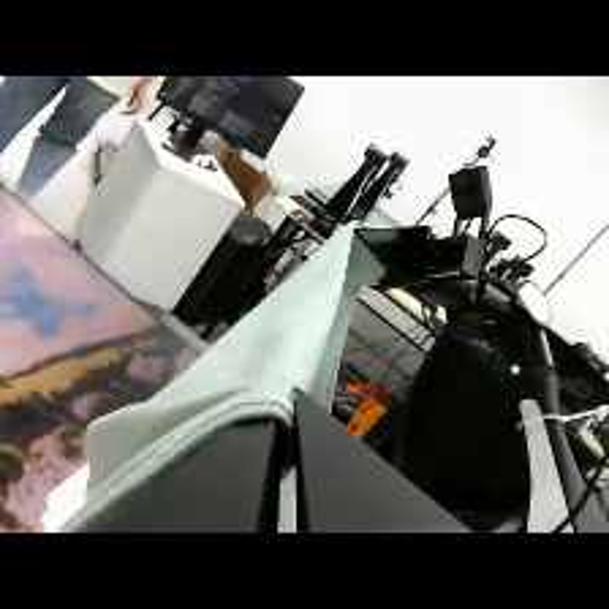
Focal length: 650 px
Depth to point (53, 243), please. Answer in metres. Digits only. 1.26
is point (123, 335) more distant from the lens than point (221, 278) no
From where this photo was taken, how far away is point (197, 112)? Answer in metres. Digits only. 2.69
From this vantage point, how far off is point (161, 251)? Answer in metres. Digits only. 2.70
